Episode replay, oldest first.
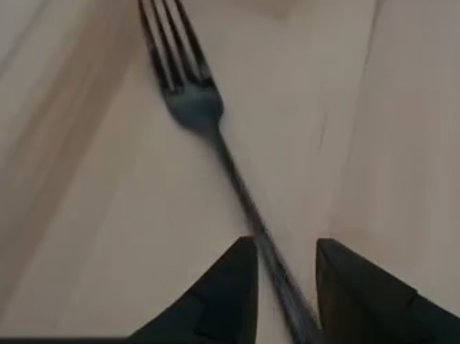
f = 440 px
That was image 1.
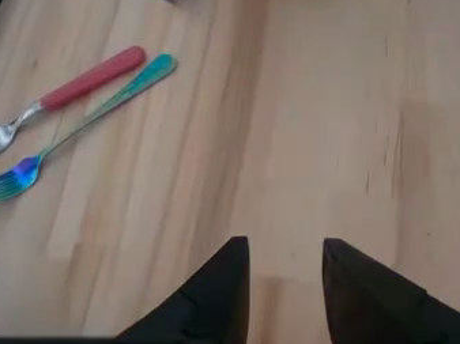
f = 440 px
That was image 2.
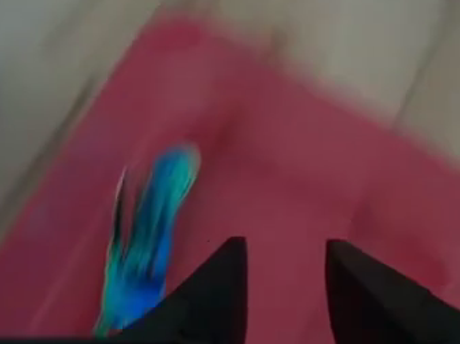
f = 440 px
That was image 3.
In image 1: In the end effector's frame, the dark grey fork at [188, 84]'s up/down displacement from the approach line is 0.030 metres up.
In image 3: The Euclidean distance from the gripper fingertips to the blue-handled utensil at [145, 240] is 0.108 metres.
